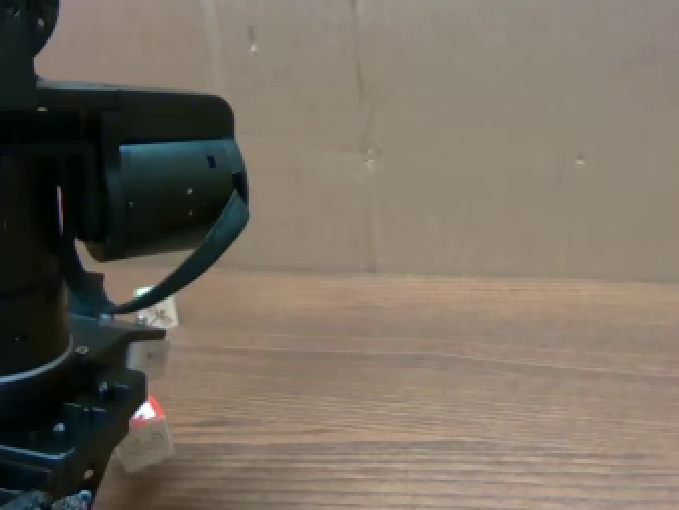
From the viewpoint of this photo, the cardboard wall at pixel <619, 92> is 526mm away.
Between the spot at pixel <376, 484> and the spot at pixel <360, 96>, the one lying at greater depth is the spot at pixel <360, 96>.
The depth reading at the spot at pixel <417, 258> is 640mm.
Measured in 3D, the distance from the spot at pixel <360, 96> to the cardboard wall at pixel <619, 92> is 223mm.
